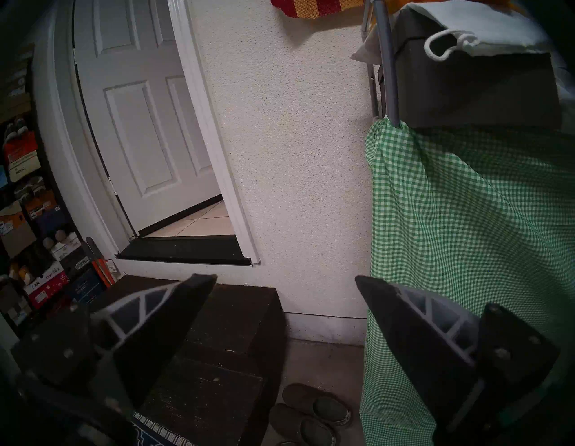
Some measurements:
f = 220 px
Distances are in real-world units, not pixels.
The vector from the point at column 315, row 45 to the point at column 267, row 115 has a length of 20 cm.
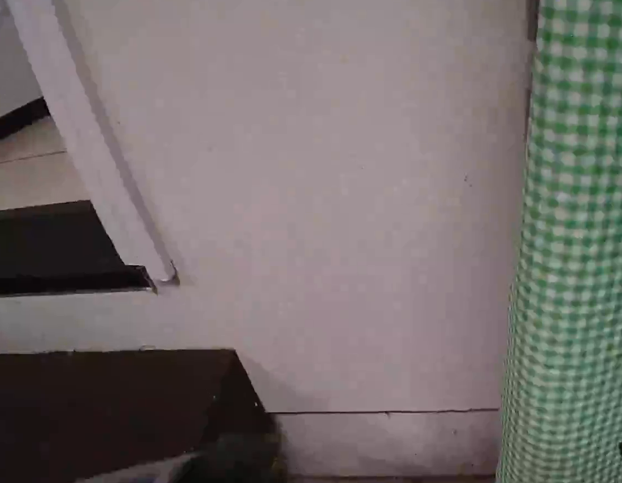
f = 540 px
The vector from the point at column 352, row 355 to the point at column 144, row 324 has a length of 27 cm.
